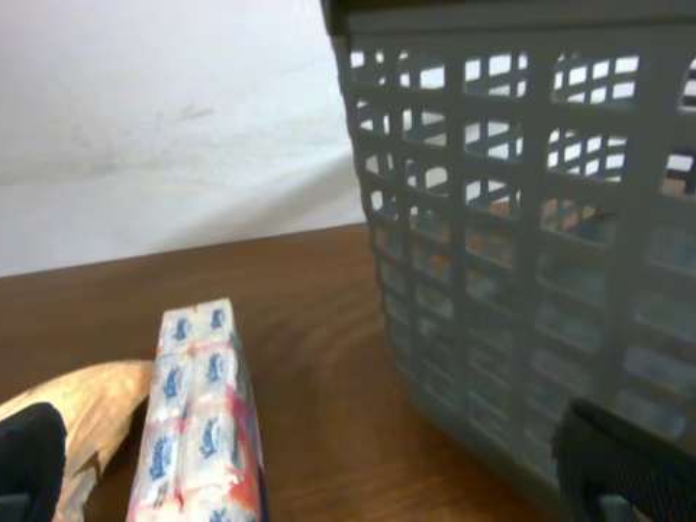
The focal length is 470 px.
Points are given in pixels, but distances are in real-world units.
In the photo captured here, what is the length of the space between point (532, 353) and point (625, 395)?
3.8cm

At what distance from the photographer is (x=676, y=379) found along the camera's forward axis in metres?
0.153

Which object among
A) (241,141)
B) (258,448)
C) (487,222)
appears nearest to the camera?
(487,222)

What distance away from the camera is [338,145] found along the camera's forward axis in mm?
593

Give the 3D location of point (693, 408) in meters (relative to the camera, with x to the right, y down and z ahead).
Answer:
(0.109, 0.046, 0.152)

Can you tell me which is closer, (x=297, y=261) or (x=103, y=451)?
(x=103, y=451)

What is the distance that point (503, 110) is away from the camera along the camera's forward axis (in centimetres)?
15.3

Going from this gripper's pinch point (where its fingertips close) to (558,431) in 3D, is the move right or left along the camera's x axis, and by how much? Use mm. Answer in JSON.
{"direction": "right", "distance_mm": 44}

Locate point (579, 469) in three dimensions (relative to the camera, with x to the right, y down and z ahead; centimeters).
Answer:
(4.0, 3.6, 8.3)

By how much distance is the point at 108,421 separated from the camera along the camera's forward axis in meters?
0.307

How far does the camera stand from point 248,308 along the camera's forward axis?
1.557 ft

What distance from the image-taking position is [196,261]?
579mm

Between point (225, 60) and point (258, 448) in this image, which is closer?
point (258, 448)

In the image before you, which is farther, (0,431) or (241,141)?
(241,141)

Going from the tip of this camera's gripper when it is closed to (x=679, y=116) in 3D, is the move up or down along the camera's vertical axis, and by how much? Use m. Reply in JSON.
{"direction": "up", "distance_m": 0.068}

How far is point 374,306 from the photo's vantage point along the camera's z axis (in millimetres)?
461

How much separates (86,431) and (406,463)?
20.9cm

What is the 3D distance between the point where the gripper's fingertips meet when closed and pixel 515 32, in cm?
12.1

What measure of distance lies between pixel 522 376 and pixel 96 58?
0.528 metres

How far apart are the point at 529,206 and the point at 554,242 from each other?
0.049ft

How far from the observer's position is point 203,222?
603mm

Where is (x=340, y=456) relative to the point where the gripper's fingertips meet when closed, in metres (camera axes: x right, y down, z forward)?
(0.000, 0.094, 0.214)

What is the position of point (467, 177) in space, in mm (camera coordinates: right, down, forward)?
(45, -32, 181)

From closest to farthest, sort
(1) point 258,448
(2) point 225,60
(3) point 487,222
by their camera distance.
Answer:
(3) point 487,222
(1) point 258,448
(2) point 225,60

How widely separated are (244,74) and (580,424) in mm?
538

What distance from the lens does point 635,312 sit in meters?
0.152

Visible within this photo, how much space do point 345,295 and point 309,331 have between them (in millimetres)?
67
